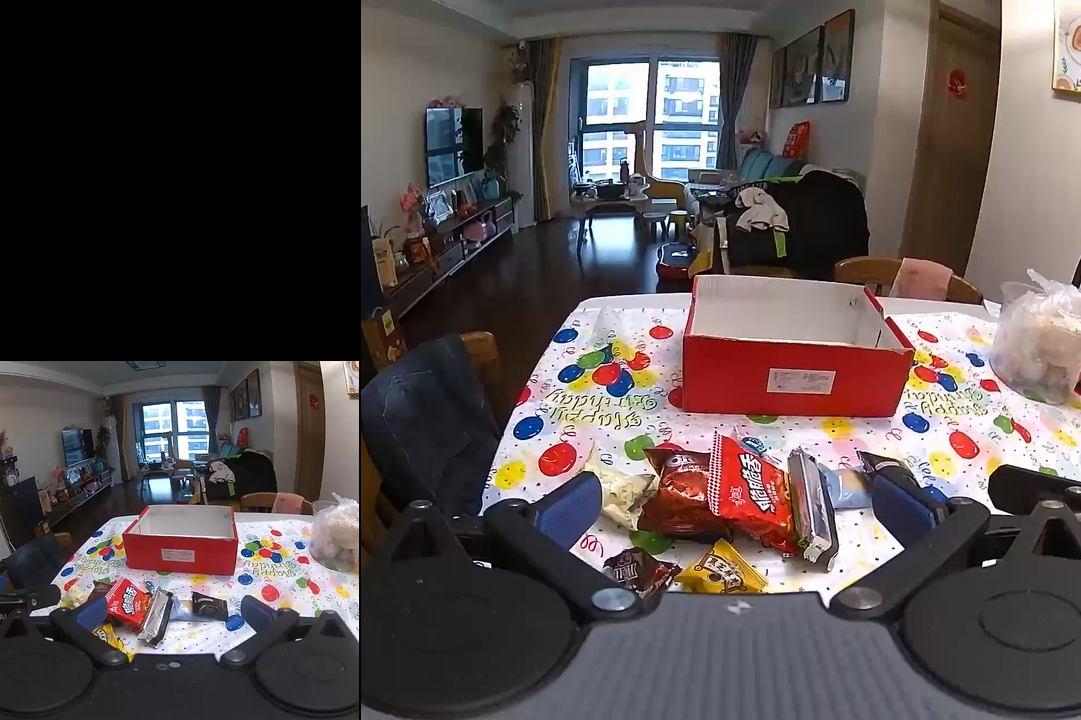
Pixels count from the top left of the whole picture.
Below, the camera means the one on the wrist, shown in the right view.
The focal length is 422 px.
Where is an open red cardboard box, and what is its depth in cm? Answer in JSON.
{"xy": [793, 377], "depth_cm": 49.7}
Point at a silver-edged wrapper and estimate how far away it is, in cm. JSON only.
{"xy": [813, 512], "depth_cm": 35.2}
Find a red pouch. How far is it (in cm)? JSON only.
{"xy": [751, 492], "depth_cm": 35.2}
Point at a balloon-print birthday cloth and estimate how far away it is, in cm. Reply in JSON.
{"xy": [608, 388], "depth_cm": 55.5}
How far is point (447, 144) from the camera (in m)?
2.631
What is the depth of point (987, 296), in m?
1.332
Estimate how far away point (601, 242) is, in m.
3.696
